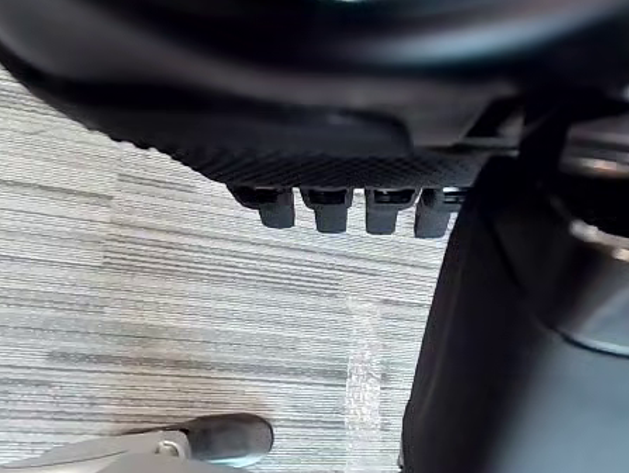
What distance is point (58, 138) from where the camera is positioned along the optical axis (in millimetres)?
594

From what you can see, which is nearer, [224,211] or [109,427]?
[109,427]

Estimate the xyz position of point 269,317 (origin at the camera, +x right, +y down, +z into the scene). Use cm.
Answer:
(-6.1, 11.1, 56.8)

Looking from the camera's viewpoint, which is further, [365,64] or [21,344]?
[21,344]

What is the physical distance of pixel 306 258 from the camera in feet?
1.969

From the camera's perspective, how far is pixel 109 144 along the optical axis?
0.603 m

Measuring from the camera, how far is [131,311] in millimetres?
546

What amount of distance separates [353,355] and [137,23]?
0.562 metres

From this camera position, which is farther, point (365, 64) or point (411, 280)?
point (411, 280)

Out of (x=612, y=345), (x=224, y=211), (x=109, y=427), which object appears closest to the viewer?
(x=612, y=345)

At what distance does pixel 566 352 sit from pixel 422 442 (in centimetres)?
2.8

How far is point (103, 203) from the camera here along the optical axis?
0.579 metres

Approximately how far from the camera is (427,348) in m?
0.059

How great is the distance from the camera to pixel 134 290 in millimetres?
554

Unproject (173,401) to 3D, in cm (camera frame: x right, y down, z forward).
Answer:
(-17.4, 20.6, 52.3)

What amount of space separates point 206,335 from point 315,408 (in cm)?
17.4

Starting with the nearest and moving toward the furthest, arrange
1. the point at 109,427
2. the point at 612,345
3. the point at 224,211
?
1. the point at 612,345
2. the point at 109,427
3. the point at 224,211

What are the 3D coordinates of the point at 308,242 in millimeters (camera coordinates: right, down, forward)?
(-8, 11, 607)

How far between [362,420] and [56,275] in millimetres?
426

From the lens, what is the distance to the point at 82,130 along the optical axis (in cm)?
60.3

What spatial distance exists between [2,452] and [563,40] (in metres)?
0.641

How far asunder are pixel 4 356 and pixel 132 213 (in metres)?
0.219

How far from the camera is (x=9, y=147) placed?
1.905 ft
